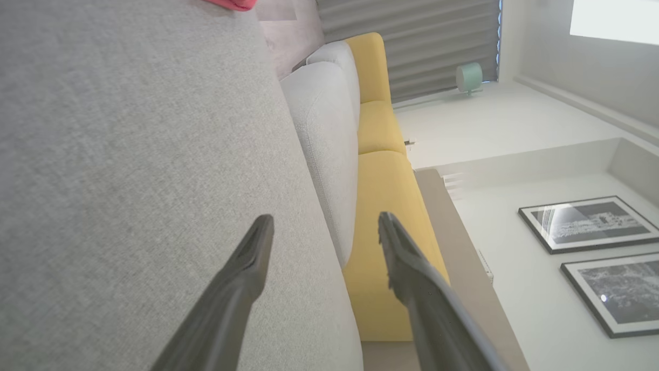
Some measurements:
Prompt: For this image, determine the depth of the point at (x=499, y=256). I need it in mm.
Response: 1549 millimeters

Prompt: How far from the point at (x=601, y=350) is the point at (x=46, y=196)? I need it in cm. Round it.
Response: 170 centimeters

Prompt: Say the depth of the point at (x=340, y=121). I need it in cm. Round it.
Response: 100 centimeters

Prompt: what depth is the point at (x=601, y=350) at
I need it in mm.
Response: 1020 millimeters

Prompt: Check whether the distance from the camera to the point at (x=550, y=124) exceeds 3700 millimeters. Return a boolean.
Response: false

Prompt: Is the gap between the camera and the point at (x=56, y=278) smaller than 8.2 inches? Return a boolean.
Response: true

